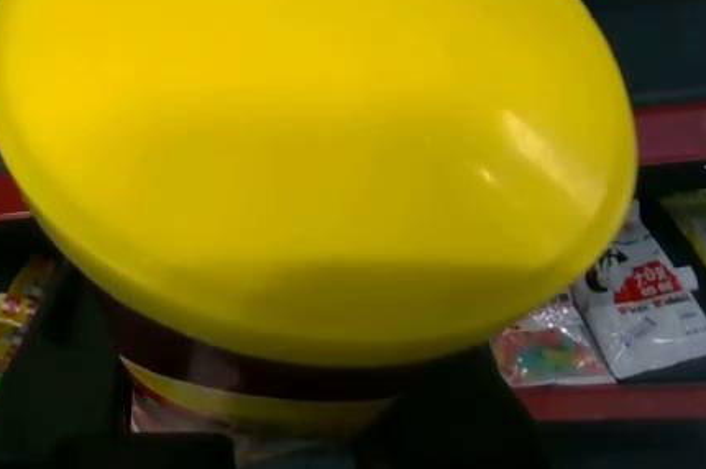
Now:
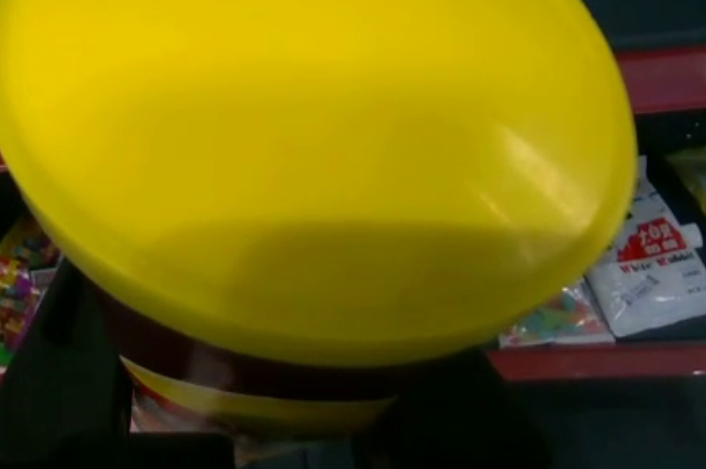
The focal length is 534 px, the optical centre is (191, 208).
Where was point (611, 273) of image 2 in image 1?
[609, 315]
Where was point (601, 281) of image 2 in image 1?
[600, 323]
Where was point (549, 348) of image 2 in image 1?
[551, 389]
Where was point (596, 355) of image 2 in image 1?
[599, 395]
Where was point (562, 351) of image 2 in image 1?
[564, 392]
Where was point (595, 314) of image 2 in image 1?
[594, 355]
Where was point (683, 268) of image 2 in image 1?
[680, 310]
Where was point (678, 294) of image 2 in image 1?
[676, 336]
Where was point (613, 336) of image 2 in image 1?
[614, 378]
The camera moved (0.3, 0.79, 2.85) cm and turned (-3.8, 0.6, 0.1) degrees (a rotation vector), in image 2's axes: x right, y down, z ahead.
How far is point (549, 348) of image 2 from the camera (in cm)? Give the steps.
In image 1: (551, 389)
Lens distortion: small
With the camera's turn undone = (551, 389) rotated by (3.8, -0.6, -0.1) degrees = (536, 349)
Shift in x = 536 - 549 = -13 px
Pixels from centre = 536 - 191 = 345 px
Depth = (focal length * move right - pixels from centre * move ahead) / shift = (534 * 0.3 - 345 * 2.85) / (-13) = (160.2 - 983.25) / (-13) = -823.05 / (-13) = 63.3 cm
